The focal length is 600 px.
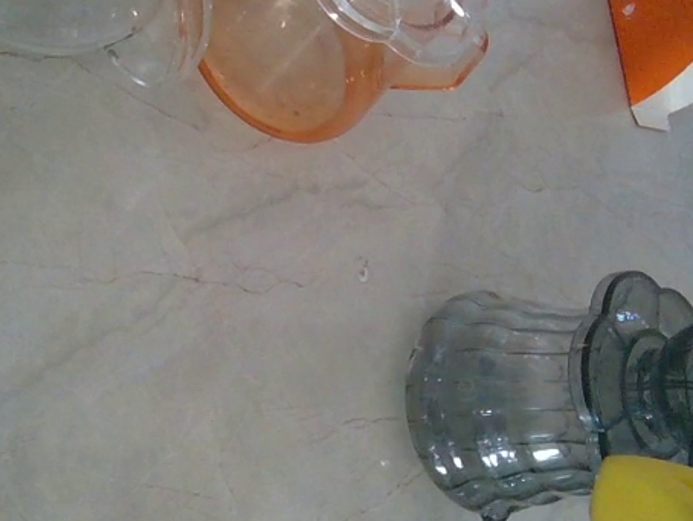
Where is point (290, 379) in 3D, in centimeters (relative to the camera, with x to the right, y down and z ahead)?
(-2.5, 5.3, 26.3)

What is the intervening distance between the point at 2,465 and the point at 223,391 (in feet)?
0.28

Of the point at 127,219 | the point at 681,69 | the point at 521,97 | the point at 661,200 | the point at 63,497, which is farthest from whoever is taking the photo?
the point at 661,200

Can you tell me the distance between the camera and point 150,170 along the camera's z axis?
24.2cm

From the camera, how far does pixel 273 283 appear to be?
10.53 inches

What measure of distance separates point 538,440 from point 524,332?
0.04 meters

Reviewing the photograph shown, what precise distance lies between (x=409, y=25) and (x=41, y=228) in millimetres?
152

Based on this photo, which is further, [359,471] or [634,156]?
[634,156]

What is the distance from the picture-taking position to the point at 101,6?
0.24 m

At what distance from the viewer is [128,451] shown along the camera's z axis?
0.710 ft

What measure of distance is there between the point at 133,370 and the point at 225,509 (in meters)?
0.07

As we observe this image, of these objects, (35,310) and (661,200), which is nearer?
(35,310)

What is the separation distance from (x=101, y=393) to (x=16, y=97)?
11.6 cm

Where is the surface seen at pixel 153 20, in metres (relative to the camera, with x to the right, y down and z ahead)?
(-0.084, -0.105, 0.255)

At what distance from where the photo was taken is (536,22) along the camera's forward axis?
43.4cm

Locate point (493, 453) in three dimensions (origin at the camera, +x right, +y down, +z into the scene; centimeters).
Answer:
(6.1, 8.1, 25.8)

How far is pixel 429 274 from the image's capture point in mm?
326

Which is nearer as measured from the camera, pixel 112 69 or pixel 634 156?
pixel 112 69

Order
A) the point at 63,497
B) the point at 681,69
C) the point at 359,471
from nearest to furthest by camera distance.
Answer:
the point at 63,497, the point at 359,471, the point at 681,69

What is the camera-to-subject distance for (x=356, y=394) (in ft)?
0.93

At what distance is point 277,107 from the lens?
283mm

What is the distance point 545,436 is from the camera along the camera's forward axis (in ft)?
0.79

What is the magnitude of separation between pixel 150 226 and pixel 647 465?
19.7cm
